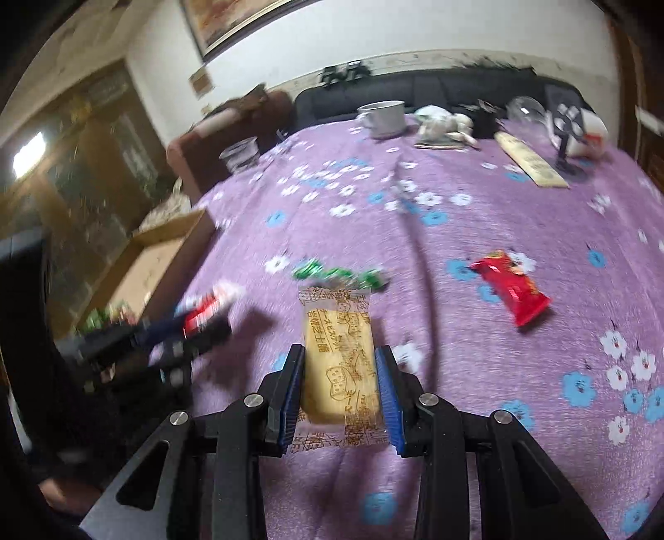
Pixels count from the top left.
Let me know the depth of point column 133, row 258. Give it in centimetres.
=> The depth is 35 cm.
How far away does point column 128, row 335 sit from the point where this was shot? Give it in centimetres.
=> About 13 cm.
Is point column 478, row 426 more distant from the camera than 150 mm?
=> no
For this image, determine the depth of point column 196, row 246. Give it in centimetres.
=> Close to 29 cm.
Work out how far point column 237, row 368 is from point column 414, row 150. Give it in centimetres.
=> They're about 37 cm apart.
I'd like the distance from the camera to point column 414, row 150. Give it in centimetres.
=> 34 cm or so.
